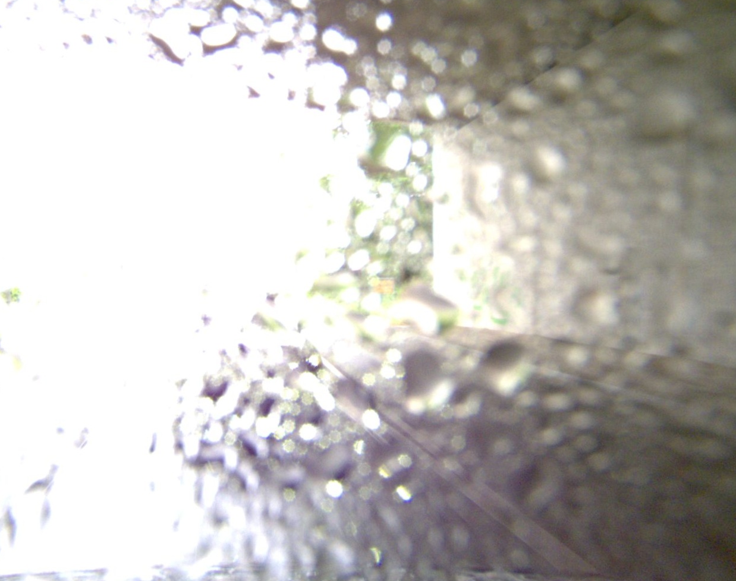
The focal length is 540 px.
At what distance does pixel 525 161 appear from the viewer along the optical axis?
15.4 m

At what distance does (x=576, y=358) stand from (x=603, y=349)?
1.16 meters

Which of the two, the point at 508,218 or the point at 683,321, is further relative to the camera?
the point at 508,218

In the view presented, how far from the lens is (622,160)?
1213 cm

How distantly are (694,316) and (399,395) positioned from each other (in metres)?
5.20

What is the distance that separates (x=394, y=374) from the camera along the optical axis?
10.4 meters

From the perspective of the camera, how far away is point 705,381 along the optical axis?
9.65m

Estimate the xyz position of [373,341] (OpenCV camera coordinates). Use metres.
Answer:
(-0.09, 1.47, 16.21)

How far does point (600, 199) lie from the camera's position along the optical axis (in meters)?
12.7

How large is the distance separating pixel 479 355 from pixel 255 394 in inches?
297

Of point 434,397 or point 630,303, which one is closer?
point 434,397

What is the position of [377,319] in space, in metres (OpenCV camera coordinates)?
(0.02, 1.14, 21.70)

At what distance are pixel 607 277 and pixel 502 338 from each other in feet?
11.6

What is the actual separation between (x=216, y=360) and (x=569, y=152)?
10442 mm

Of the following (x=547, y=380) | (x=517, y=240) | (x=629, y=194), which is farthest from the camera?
(x=517, y=240)

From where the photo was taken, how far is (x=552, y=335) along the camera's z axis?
47.4ft

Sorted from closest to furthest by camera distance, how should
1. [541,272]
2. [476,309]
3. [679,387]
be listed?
[679,387] < [541,272] < [476,309]

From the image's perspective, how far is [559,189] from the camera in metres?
14.1

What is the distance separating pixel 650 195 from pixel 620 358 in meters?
3.03

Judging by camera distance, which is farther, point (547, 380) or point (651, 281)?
point (651, 281)

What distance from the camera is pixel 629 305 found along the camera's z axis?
12.0m

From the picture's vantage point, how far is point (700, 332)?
10454 mm

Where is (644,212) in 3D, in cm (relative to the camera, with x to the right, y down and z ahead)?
(470, -141, 1159)
